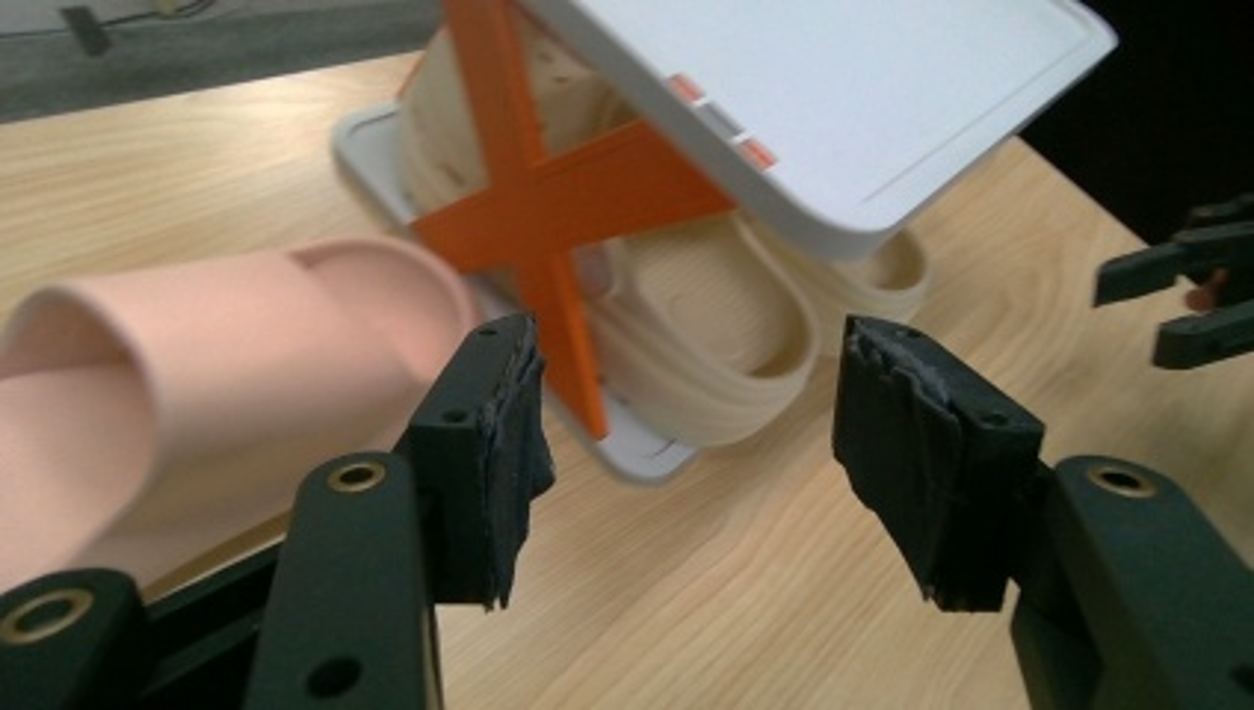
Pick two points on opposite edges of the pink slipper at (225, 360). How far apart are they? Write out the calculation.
Real size ≈ 9.4 cm
Edges: (211, 262), (251, 525)
Apparent size = √((251 − 211)² + (525 − 262)²) = 266 px
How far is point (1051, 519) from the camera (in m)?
0.068
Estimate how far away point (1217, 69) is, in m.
0.615
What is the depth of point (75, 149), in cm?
30.3
